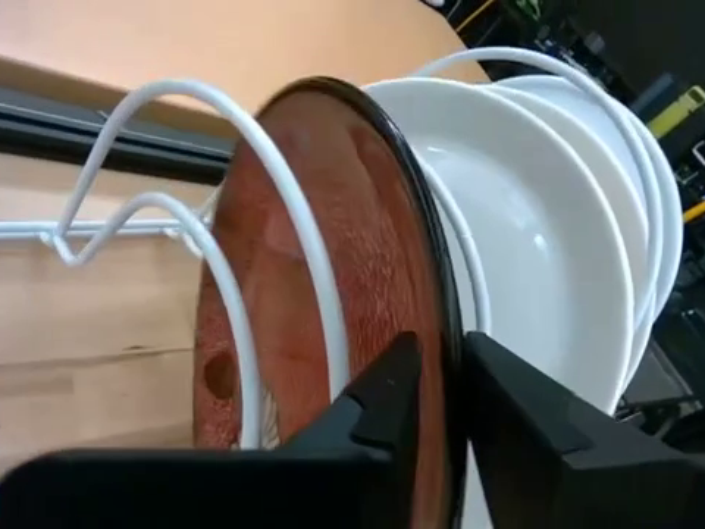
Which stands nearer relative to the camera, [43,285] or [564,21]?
[43,285]

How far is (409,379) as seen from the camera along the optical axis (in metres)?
0.08

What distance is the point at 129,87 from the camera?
0.41 metres

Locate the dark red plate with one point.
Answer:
[307,294]

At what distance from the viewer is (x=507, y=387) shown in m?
0.07

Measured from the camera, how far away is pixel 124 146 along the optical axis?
355 millimetres

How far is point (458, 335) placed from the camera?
0.10 meters

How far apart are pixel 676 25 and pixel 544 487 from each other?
2.66m

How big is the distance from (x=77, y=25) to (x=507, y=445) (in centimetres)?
48.5

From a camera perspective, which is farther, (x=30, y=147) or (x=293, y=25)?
(x=293, y=25)

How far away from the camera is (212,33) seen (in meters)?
0.54

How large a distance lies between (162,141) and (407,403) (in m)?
0.37

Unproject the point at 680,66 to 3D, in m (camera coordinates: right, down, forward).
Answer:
(1.508, -0.909, 2.076)

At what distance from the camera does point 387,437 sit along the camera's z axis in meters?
0.06

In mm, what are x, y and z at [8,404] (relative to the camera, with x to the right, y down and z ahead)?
(-157, 64, 225)

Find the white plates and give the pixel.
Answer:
(555, 279)

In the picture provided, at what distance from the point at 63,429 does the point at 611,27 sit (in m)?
2.57

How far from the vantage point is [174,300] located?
30.8cm

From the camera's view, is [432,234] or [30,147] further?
[30,147]
